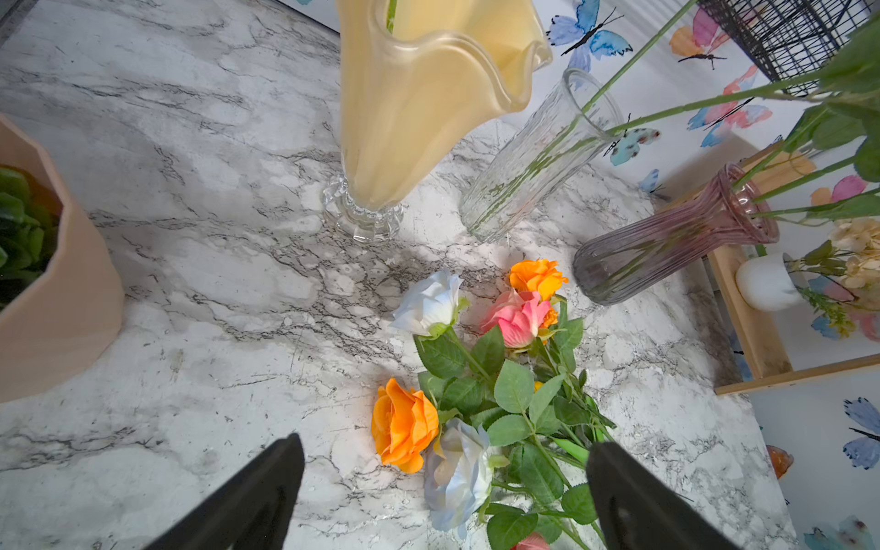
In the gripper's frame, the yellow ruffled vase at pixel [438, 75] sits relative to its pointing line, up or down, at 10 cm up.
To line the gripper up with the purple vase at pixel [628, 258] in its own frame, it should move 25 cm to the right and 7 cm down.
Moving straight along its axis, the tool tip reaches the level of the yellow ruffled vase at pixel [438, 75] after 13 cm.
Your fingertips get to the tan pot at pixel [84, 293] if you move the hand 20 cm to the left, 0 cm up and 9 cm forward.
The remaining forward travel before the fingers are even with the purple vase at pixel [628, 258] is 32 cm.
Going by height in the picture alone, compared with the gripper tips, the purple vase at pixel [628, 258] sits higher.
